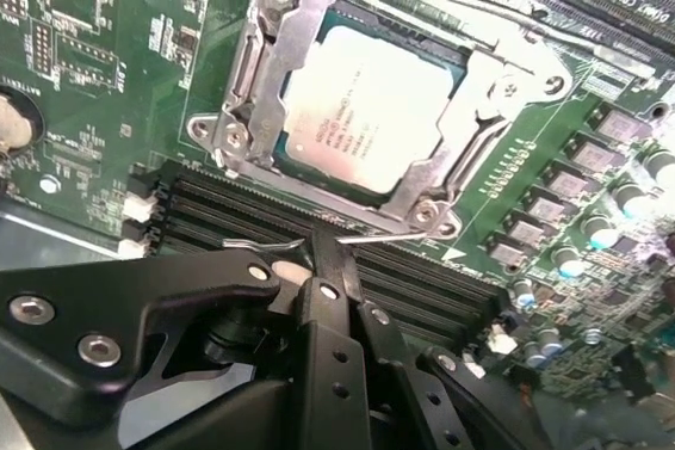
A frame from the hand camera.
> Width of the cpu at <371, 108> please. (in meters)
roughly 0.049 meters
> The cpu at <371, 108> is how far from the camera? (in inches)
Somewhere near 5.6 inches.
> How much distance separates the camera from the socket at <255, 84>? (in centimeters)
That's 14.4 centimeters.
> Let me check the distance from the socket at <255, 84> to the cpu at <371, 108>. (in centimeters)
Just about 3.6 centimeters.
